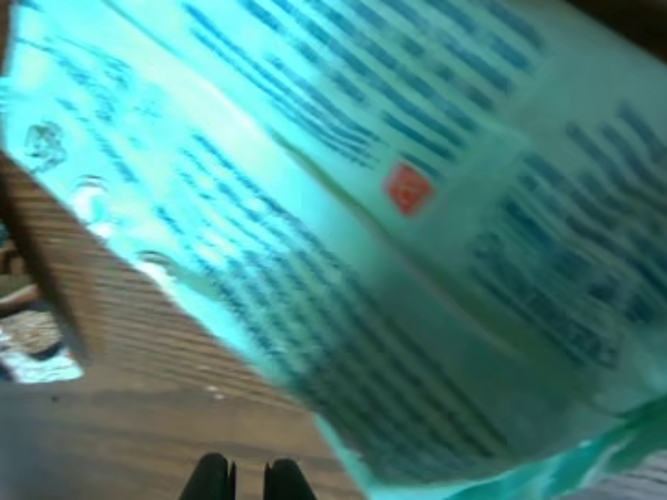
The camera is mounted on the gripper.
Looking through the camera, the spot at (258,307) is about 0.09 m away.
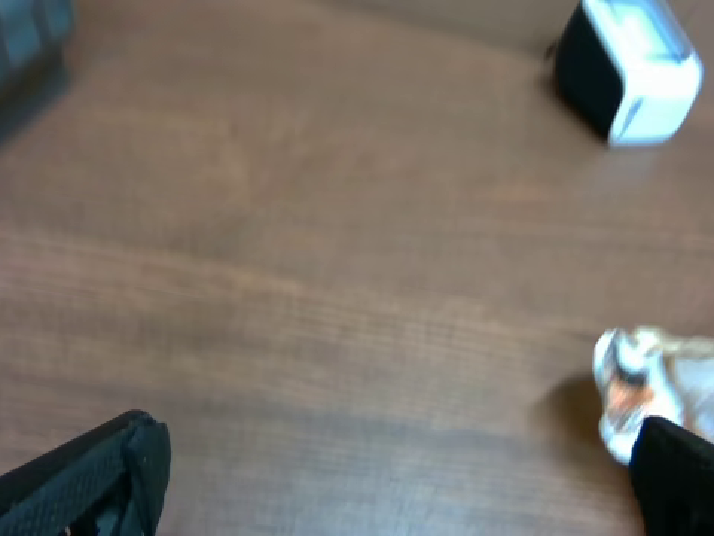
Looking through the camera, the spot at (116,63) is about 0.36 m away.
